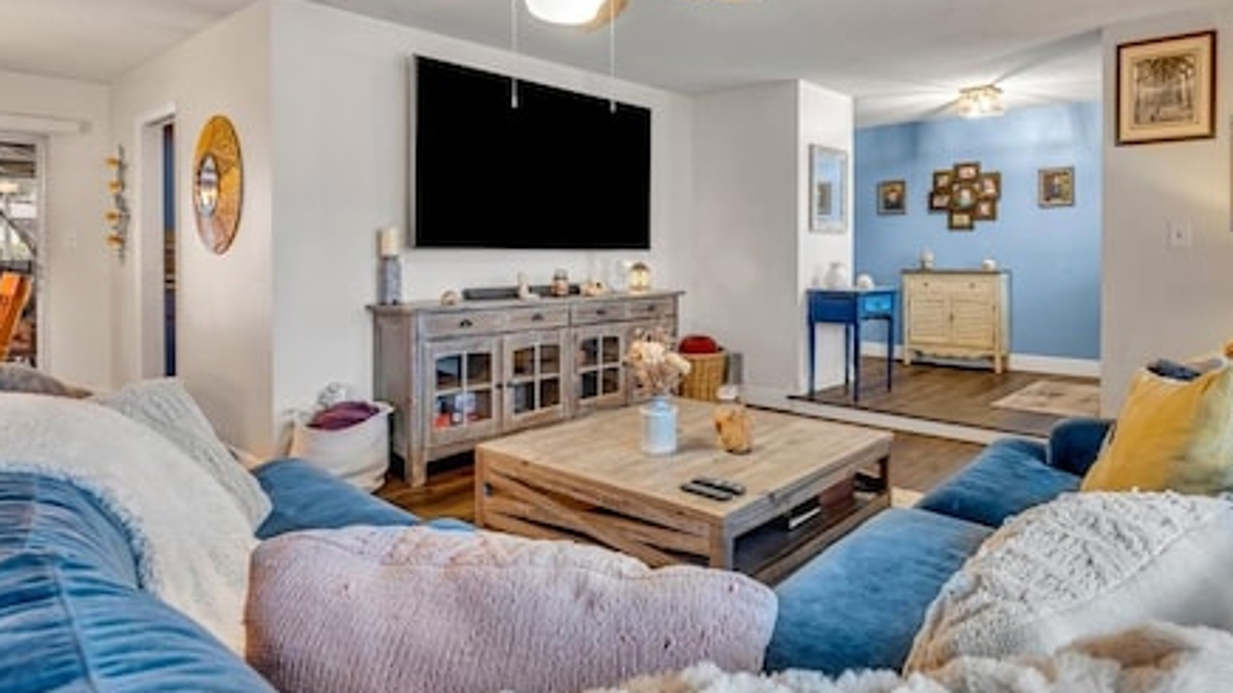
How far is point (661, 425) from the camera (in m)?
2.389
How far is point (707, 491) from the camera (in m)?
2.048
